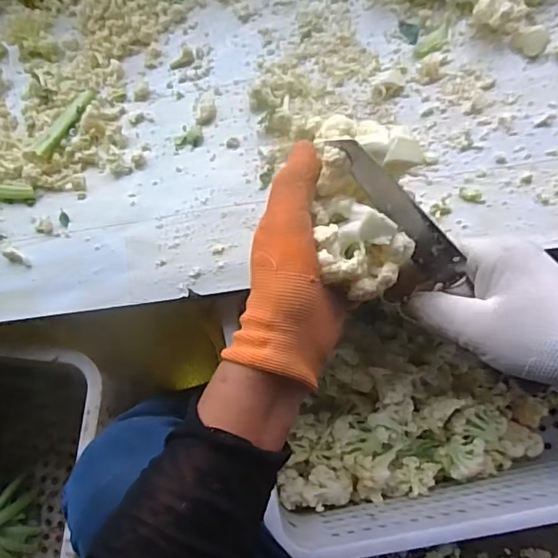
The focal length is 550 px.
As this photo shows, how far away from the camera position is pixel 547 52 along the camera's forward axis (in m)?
0.57

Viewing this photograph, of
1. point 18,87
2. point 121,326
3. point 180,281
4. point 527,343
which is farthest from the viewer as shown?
point 121,326

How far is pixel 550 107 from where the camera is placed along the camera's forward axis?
56.0 cm

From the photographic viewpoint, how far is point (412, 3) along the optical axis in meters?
0.58

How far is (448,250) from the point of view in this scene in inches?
13.58

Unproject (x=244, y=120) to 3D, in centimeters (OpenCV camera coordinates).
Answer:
(-3.8, -14.4, 56.0)

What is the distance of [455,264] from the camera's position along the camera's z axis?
34.7cm

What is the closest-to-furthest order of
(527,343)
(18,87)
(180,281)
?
(527,343)
(180,281)
(18,87)

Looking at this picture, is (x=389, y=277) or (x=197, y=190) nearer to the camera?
(x=389, y=277)

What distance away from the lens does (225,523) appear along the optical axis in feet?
1.06

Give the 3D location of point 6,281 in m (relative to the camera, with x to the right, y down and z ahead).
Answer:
(-0.267, 0.004, 0.514)

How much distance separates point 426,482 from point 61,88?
591 millimetres

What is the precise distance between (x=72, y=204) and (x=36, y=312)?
4.39 inches

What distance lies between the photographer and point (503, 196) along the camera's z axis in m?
0.54

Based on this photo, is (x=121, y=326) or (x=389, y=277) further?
(x=121, y=326)

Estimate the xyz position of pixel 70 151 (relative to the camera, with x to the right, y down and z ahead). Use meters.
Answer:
(-0.205, -0.119, 0.543)

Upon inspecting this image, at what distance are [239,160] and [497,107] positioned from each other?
0.23 meters

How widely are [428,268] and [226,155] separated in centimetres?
26.1

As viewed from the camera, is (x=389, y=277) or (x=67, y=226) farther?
(x=67, y=226)

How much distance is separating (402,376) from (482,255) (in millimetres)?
372

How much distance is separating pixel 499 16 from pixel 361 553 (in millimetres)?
482

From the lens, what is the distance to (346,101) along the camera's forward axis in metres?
0.56

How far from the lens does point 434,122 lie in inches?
21.91
